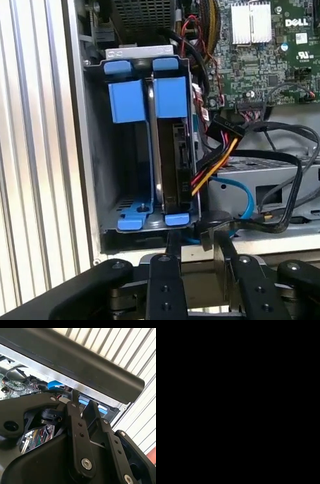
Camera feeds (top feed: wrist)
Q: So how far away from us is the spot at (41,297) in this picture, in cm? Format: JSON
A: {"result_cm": 9.0}
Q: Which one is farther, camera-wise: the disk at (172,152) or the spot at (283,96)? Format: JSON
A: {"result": "spot at (283,96)"}
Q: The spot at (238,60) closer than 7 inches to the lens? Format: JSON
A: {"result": false}
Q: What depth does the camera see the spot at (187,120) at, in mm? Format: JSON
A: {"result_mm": 191}
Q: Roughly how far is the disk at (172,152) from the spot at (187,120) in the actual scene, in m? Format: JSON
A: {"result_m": 0.024}
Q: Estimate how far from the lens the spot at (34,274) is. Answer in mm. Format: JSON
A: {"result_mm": 371}
